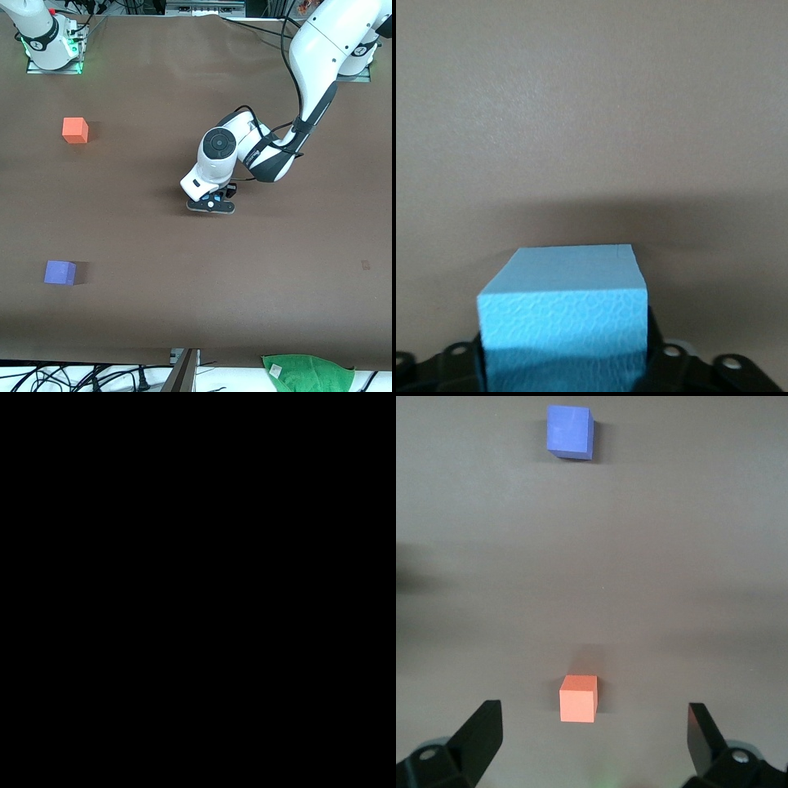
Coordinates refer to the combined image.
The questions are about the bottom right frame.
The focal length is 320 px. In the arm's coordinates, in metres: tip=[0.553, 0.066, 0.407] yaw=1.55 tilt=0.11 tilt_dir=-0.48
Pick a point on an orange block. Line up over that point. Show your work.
Orange block: pixel (579, 698)
Going straight down, the gripper lands at: (621, 578)
Gap right in the picture ~ -0.076 m
Gap up in the picture ~ -0.210 m
Picture right, in the arm's axes = (cos(yaw), sin(yaw)) = (cos(1.55), sin(1.55)) = (0.021, 1.000)
Picture up, in the arm's axes = (-sin(yaw), cos(yaw)) = (-1.000, 0.021)
Move = gap right * picture right + gap up * picture up = -0.076 * (0.021, 1.000) + (-0.210) * (-1.000, 0.021) = (0.208, -0.080) m
New position = tip + move = (0.553, 0.066) + (0.208, -0.080) = (0.761, -0.014) m
Length of the move = sqrt(0.208**2 + (-0.080)**2) = 0.223 m
Already lined up (within 0.02 m)? 0.223 >= 0.02, so no
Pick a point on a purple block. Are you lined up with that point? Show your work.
Purple block: pixel (570, 430)
Going straight down, the gripper lands at: (621, 578)
Gap right in the picture ~ -0.068 m
Gap up in the picture ~ 0.229 m
Picture right, in the arm's axes = (cos(yaw), sin(yaw)) = (cos(1.55), sin(1.55)) = (0.021, 1.000)
Picture up, in the arm's axes = (-sin(yaw), cos(yaw)) = (-1.000, 0.021)
Move = gap right * picture right + gap up * picture up = -0.068 * (0.021, 1.000) + 0.229 * (-1.000, 0.021) = (-0.230, -0.063) m
New position = tip + move = (0.553, 0.066) + (-0.230, -0.063) = (0.323, 0.003) m
Length of the move = sqrt((-0.230)**2 + (-0.063)**2) = 0.238 m
Lined up (within 0.02 m)? 0.238 >= 0.02, so no
